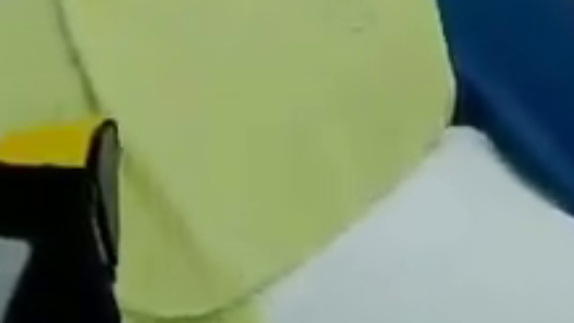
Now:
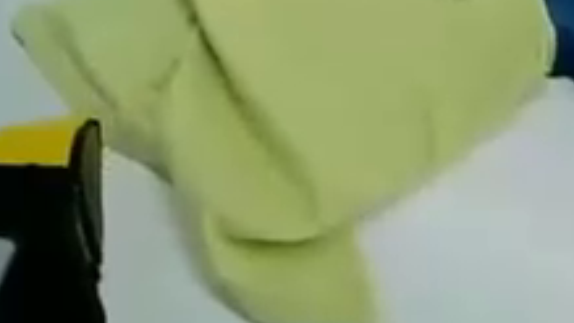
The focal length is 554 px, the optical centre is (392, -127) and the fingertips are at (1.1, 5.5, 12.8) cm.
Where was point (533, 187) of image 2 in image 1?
[434, 250]
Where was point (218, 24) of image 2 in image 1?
[99, 65]
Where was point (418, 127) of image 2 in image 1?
[311, 184]
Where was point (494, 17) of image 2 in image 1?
[390, 52]
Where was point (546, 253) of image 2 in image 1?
[450, 319]
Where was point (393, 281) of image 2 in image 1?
out of view
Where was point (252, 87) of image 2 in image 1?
[136, 140]
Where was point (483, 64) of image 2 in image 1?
[379, 109]
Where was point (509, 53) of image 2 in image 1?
[407, 97]
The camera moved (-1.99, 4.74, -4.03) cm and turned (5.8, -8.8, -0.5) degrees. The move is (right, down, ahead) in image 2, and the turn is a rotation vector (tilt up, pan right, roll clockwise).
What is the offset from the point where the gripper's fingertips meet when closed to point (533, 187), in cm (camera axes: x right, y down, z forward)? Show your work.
In image 1: (434, 250)
Lens distortion: too large to triangulate
Depth ≈ 23.8 cm
Right of the camera ≈ 7.0 cm
Down from the camera ≈ 15.6 cm
From the fingertips = (right, down, depth) - fingertips = (7.0, 15.6, 23.8) - (1.1, 5.5, 12.8) = (5.9, 10.1, 11.0) cm
Is that point where the fingertips would close? no
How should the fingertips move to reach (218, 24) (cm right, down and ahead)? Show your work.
In image 1: (99, 65)
Lens distortion: too large to triangulate
Depth ≈ 32.8 cm
Right of the camera ≈ -10.9 cm
Down from the camera ≈ 9.5 cm
From the fingertips = (right, down, depth) - fingertips = (-10.9, 9.5, 32.8) - (1.1, 5.5, 12.8) = (-12.0, 4.0, 20.0) cm
Is that point where the fingertips would close? no
